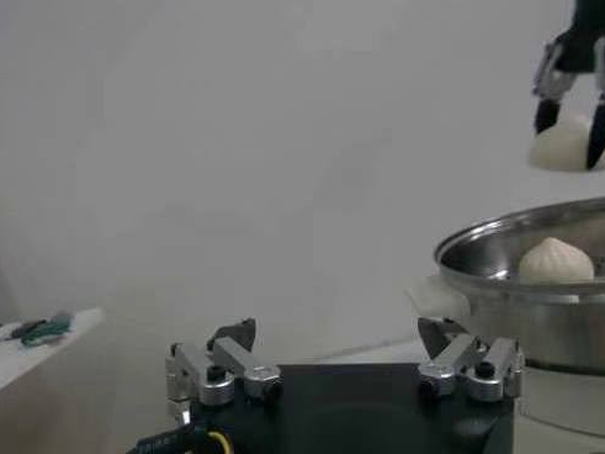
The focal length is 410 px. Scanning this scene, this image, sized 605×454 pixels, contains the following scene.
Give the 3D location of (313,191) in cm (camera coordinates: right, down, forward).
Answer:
(2.0, -6.1, 71.3)

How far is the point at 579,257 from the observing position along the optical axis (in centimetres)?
43.4

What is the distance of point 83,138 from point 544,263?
29.18 inches

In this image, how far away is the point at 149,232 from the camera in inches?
29.21

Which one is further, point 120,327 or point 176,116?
point 120,327

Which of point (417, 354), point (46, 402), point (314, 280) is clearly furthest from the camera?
point (46, 402)

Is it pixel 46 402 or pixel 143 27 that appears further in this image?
pixel 46 402

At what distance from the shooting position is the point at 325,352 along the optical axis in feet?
2.48

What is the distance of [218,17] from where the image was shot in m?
0.69

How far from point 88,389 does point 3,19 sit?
0.68 m

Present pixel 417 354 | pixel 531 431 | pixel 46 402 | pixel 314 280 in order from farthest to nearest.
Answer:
1. pixel 46 402
2. pixel 314 280
3. pixel 417 354
4. pixel 531 431

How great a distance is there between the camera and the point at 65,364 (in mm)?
783

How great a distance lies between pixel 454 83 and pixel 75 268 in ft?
2.46

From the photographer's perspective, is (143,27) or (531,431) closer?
(531,431)

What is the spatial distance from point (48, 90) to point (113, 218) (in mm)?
246

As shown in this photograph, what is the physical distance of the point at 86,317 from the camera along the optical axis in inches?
24.49

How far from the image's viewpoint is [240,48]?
689mm

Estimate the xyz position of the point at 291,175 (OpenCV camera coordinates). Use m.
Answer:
(-0.019, -0.089, 0.712)

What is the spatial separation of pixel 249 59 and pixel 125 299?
485mm

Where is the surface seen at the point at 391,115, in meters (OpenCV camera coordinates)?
(0.151, -0.189, 0.687)

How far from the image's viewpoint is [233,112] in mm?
703

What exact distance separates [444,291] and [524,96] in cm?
45.8

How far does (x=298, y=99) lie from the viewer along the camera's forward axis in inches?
27.30
